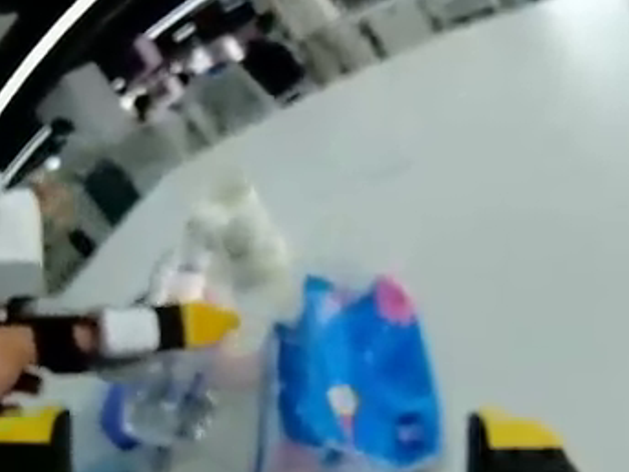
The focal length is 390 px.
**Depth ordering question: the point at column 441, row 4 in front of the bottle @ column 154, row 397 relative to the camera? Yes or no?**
no

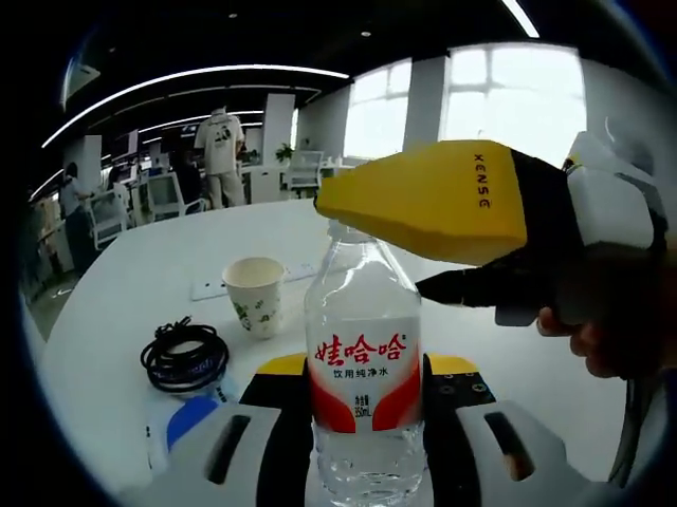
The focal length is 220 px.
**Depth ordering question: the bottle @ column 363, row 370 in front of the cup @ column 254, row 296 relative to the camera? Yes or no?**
yes

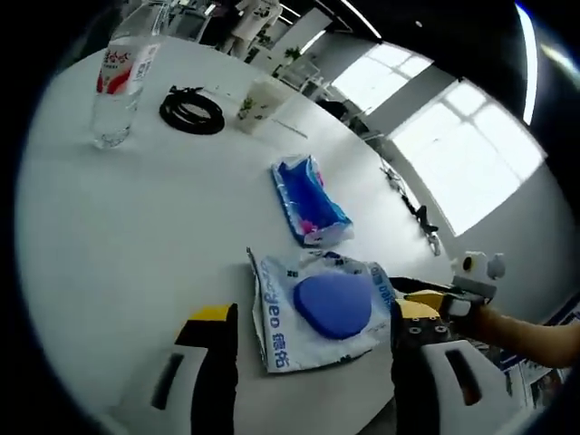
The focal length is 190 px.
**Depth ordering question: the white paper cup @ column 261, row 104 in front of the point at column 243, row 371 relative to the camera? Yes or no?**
no

